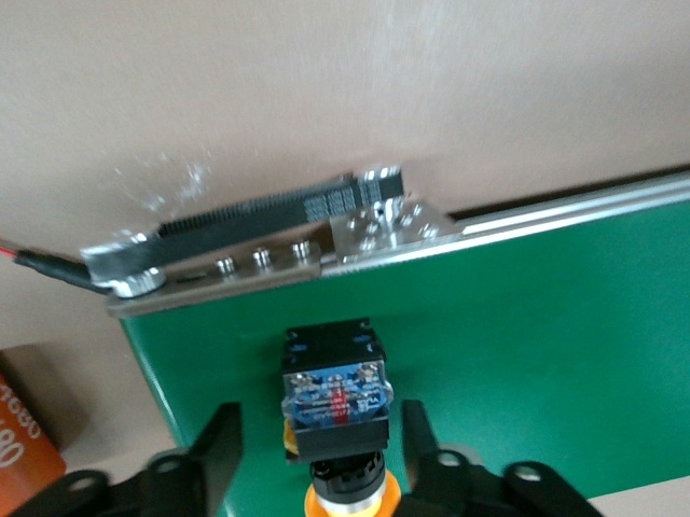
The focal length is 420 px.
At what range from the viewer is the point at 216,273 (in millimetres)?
159

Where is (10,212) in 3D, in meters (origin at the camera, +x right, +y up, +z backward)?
(-0.162, 0.024, -0.199)

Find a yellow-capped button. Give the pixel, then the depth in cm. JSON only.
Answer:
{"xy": [335, 405], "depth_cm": 12.8}

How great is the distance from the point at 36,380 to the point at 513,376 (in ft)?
0.827

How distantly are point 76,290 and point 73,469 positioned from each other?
12.3cm

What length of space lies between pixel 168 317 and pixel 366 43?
0.146m

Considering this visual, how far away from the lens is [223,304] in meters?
0.155

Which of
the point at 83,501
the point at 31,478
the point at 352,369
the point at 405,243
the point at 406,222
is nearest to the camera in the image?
the point at 83,501

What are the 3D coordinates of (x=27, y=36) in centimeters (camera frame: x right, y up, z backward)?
(-13.5, 9.5, -17.4)

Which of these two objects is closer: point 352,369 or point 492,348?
point 352,369

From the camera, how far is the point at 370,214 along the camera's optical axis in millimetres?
179

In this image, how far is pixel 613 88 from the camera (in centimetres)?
20.8

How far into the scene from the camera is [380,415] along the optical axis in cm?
13.0

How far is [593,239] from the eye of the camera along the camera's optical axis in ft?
0.521

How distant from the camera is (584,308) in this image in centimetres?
16.9

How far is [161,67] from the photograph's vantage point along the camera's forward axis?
18.4 centimetres

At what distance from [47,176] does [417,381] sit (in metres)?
0.194

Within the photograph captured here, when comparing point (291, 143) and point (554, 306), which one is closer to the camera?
point (554, 306)
